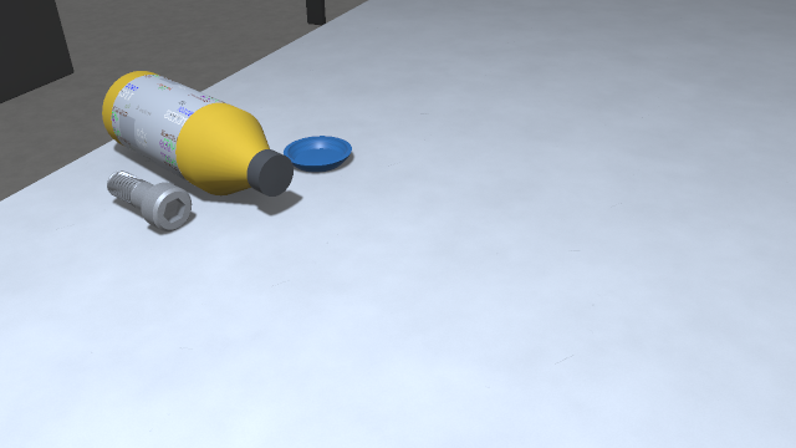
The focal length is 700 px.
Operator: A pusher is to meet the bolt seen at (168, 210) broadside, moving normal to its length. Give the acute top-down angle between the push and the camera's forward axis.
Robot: 38°
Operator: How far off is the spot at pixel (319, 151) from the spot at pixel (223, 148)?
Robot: 0.113 meters
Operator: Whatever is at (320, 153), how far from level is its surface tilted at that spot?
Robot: 2°
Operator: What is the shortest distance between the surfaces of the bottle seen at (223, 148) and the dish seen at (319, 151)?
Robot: 0.022 meters
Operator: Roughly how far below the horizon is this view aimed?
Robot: 32°
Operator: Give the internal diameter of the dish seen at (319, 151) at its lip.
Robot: 0.048 meters
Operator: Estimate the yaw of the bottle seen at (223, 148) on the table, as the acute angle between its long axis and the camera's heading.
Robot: 47°
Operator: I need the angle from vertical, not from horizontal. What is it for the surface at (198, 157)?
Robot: 15°
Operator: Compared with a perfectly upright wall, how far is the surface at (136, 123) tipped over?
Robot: 22°
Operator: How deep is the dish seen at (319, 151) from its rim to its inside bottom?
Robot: 0.007 meters
